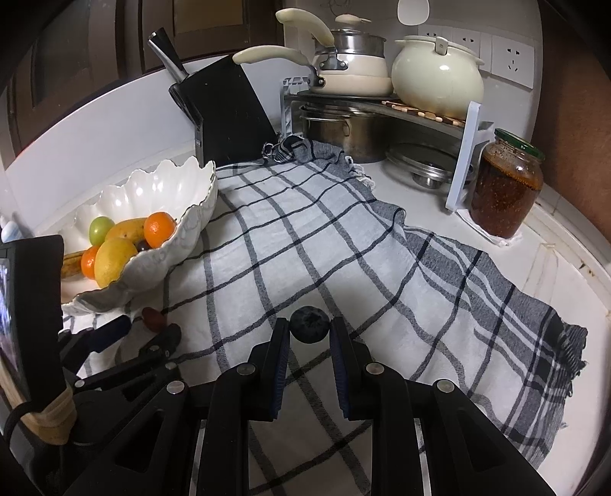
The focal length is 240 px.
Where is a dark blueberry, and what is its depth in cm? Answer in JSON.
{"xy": [308, 324], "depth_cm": 11.7}
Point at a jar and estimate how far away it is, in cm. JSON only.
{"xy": [503, 187], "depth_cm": 21.3}
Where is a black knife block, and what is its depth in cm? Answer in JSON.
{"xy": [225, 111], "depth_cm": 33.3}
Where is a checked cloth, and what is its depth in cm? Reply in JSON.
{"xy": [325, 237], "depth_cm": 25.9}
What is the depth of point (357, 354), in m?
0.086
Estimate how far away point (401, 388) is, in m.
0.063
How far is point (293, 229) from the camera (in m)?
0.276
